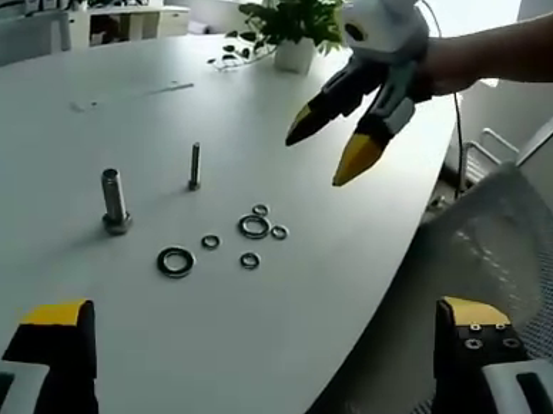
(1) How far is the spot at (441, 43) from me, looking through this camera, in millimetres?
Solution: I'd estimate 232 mm.
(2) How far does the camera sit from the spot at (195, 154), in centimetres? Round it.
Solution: Somewhere near 33 cm.
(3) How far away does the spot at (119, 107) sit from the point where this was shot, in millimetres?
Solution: I'd estimate 502 mm.
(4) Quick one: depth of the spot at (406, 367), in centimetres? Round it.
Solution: About 23 cm from the camera.
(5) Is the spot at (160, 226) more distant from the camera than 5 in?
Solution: Yes
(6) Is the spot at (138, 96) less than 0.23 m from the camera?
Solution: No
